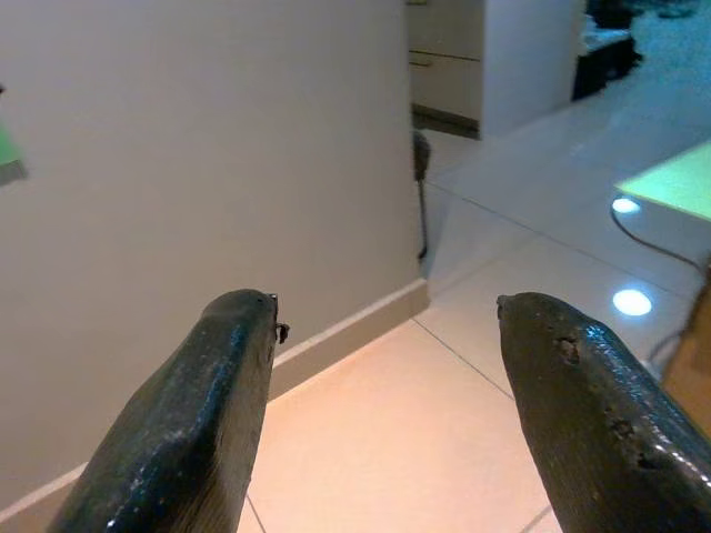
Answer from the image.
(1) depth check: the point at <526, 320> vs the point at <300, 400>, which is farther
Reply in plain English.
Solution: Probably the point at <300, 400>.
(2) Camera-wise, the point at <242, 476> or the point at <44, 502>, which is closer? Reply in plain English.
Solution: Looks like the point at <242, 476>.
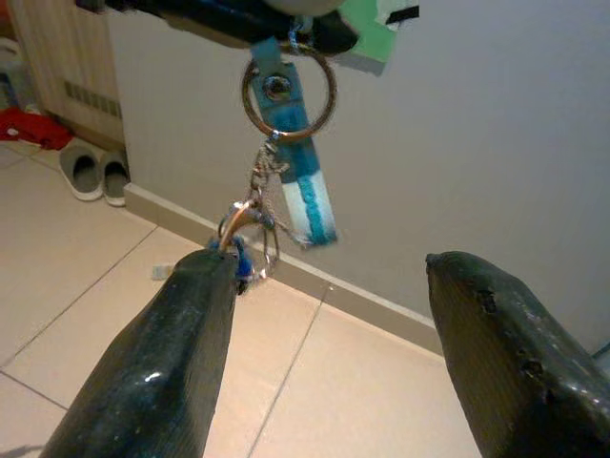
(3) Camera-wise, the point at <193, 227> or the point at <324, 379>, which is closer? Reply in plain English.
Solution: Looks like the point at <324, 379>.
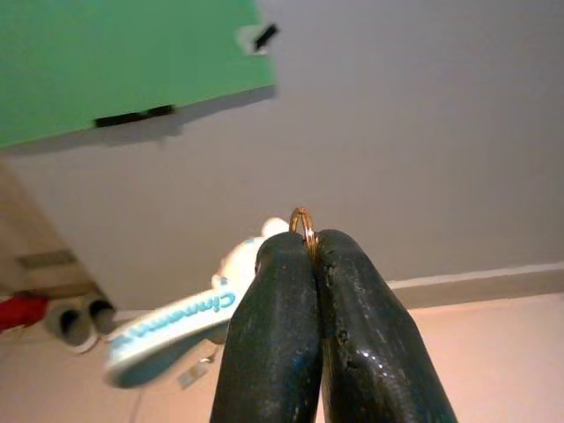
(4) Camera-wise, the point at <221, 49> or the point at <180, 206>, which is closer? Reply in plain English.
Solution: Looks like the point at <221, 49>.
